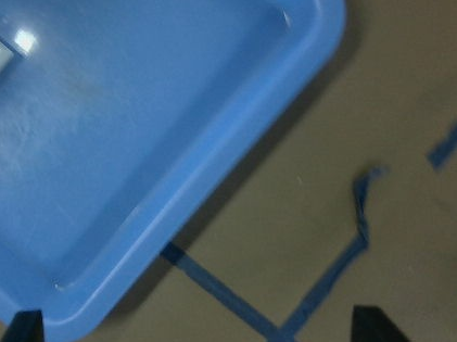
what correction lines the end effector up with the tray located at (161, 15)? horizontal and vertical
left 1.0 cm, up 11.4 cm

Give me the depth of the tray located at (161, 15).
30.1 cm

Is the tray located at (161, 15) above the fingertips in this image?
yes

